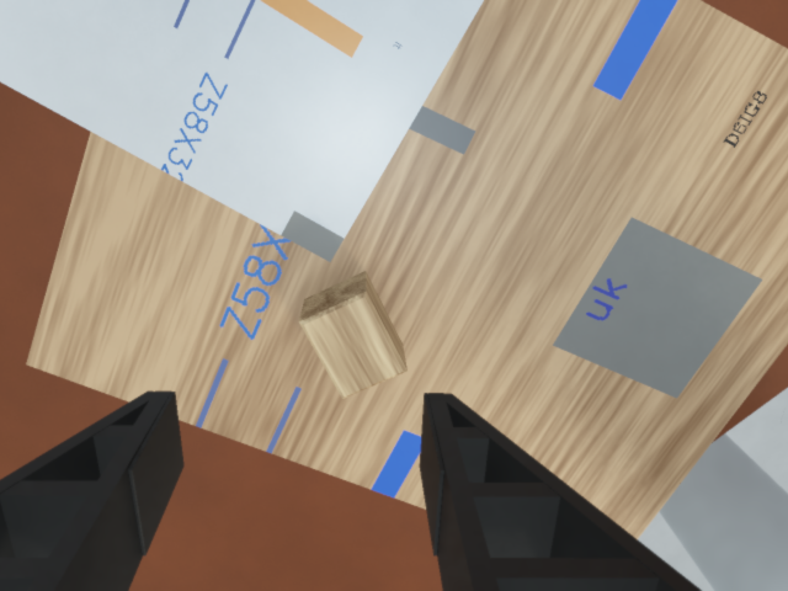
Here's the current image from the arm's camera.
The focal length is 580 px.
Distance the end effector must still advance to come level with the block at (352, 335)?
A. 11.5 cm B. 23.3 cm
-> A
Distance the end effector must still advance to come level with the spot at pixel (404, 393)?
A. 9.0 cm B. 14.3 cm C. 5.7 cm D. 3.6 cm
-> B
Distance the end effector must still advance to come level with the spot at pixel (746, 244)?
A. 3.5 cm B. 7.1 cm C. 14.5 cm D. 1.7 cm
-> C
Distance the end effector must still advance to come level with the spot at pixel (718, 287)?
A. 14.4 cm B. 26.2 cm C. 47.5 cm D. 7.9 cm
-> A
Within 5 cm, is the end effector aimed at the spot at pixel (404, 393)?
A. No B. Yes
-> A
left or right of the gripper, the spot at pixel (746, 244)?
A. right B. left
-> A
